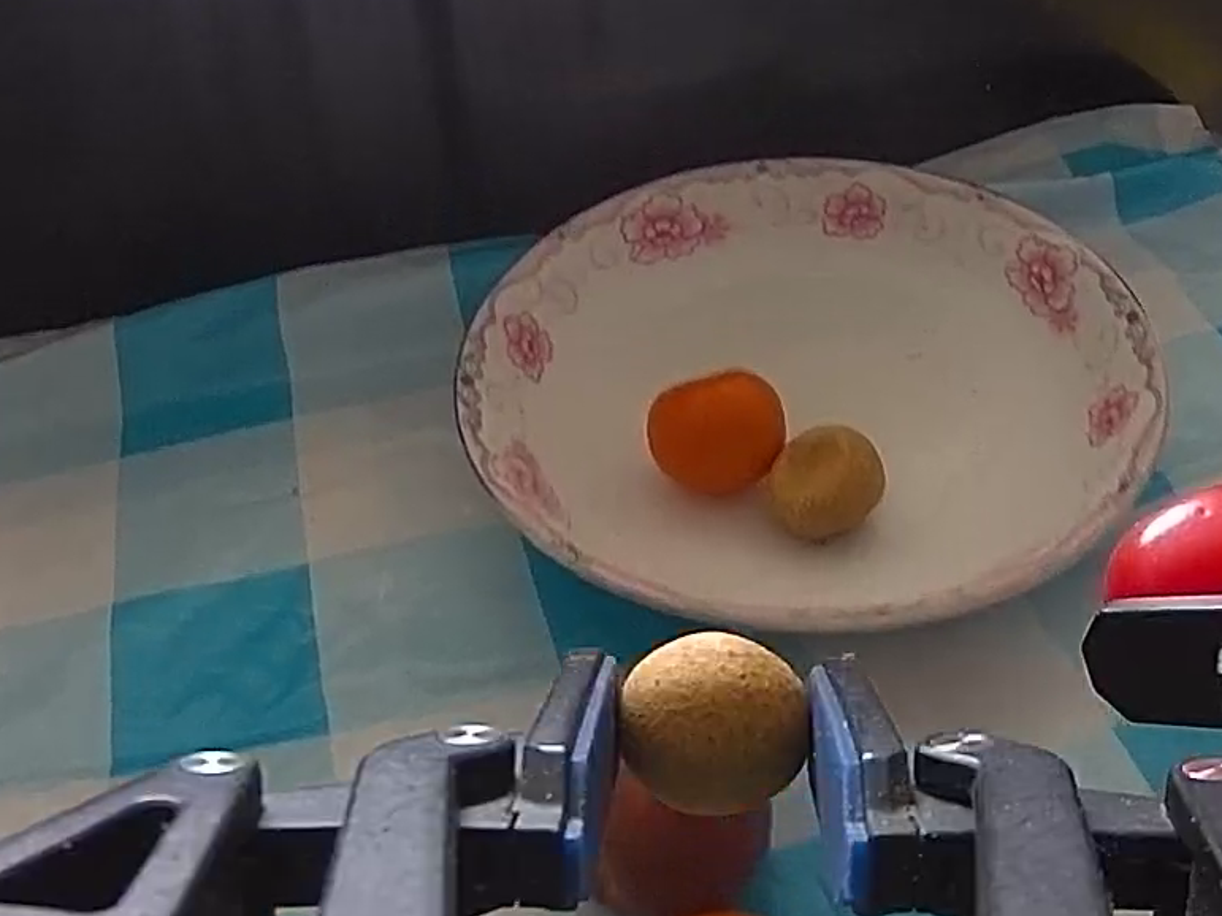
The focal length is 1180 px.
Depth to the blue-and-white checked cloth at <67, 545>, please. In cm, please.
about 29.3cm
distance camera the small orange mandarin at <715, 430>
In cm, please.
about 28.5cm
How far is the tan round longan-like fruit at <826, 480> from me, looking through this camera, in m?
about 0.276m
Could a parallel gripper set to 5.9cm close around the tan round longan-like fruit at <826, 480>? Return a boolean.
true
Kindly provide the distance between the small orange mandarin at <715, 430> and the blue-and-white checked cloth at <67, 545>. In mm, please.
about 184mm
